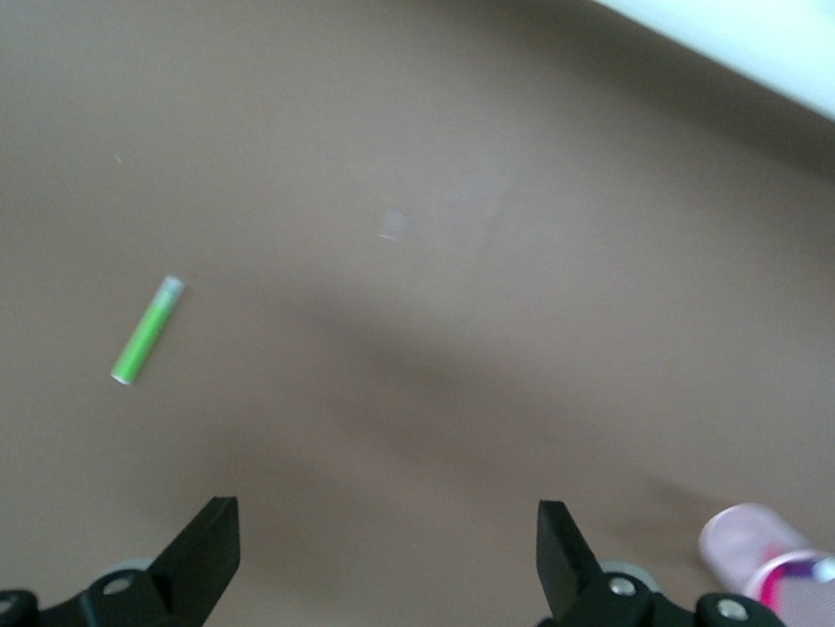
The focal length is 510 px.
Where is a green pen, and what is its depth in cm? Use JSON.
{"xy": [135, 353], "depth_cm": 55.9}
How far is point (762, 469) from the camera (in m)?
0.53
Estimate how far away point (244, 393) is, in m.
0.56
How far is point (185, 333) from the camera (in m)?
0.56
